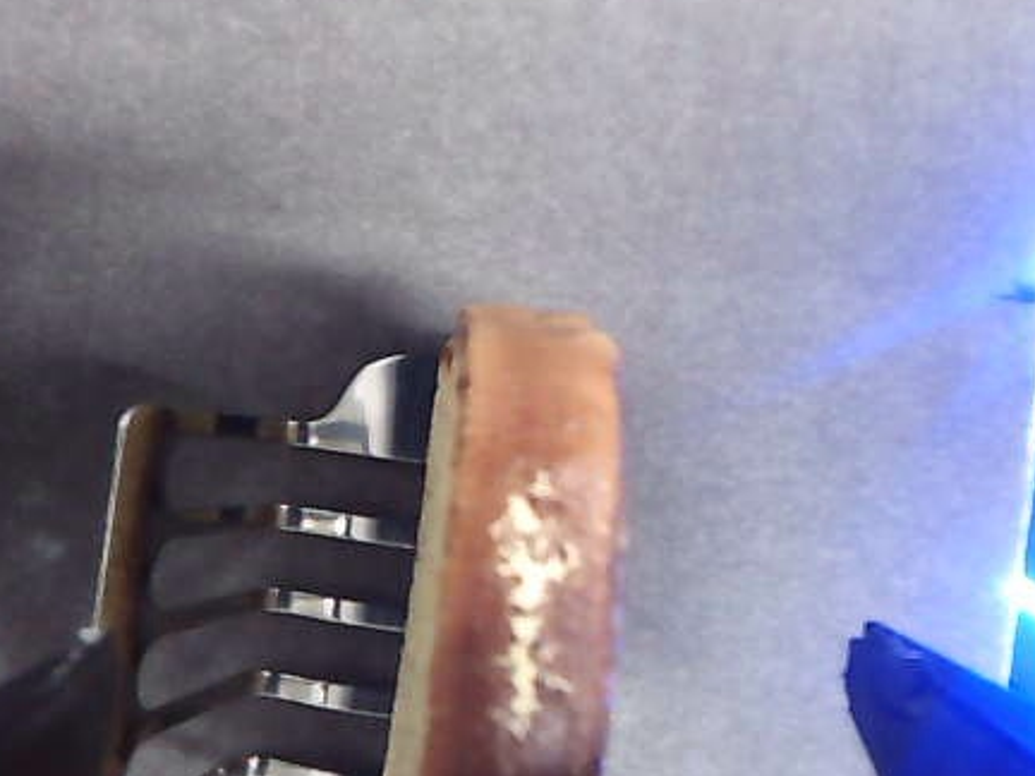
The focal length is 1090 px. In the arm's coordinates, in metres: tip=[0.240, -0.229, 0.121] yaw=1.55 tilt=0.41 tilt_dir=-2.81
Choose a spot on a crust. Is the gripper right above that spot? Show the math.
Crust: pixel (521, 633)
Going straight down, the gripper lands at: (564, 577)
Error right in the picture ≈ 0.009 m, ignoring height (the point only appears left of the landing spot because of the viewpoint)
Error up in the picture ≈ 0.009 m, ignoring height (the point only appears below the landing spot because of the viewpoint)
Picture right, in the arm's axes = (cos(yaw), sin(yaw)) = (cos(1.55), sin(1.55)) = (0.021, 1.000)
Picture up, in the arm's axes = (-sin(yaw), cos(yaw)) = (-1.000, 0.021)
Move = error right * picture right + error up * picture up = 0.009 * (0.021, 1.000) + 0.009 * (-1.000, 0.021) = (-0.009, 0.009) m
New position = tip + move = (0.240, -0.229) + (-0.009, 0.009) = (0.231, -0.220) m
Distance to move = sqrt((-0.009)^2 + 0.009^2) = 0.013 m
Lined up (within 0.02 m)? 0.013 < 0.02, so yes
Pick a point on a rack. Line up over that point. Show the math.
Rack: pixel (255, 614)
Going straight down, the gripper lands at: (564, 577)
Error right in the picture ≈ -0.070 m
Error up in the picture ≈ -0.008 m
Picture right, in the arm's axes = (cos(yaw), sin(yaw)) = (cos(1.55), sin(1.55)) = (0.021, 1.000)
Picture up, in the arm's axes = (-sin(yaw), cos(yaw)) = (-1.000, 0.021)
Move = error right * picture right + error up * picture up = -0.070 * (0.021, 1.000) + (-0.008) * (-1.000, 0.021) = (0.007, -0.070) m
New position = tip + move = (0.240, -0.229) + (0.007, -0.070) = (0.247, -0.299) m
Distance to move = sqrt(0.007^2 + (-0.070)^2) = 0.070 m
Lined up before the move (within 0.02 m)? 0.070 >= 0.02, so no
